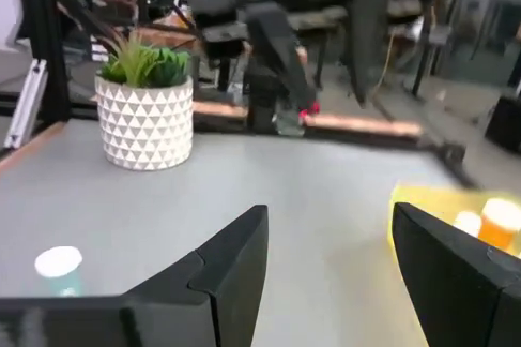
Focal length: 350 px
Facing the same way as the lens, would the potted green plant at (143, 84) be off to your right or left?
Left
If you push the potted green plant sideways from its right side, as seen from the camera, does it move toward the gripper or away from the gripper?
Away from the gripper
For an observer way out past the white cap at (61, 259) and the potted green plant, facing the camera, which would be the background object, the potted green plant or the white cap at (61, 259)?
The white cap
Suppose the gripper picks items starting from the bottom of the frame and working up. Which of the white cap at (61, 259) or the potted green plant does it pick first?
The white cap
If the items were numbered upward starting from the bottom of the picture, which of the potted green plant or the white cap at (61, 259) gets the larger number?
The potted green plant
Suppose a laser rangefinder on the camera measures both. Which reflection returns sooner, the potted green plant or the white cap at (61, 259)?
The white cap
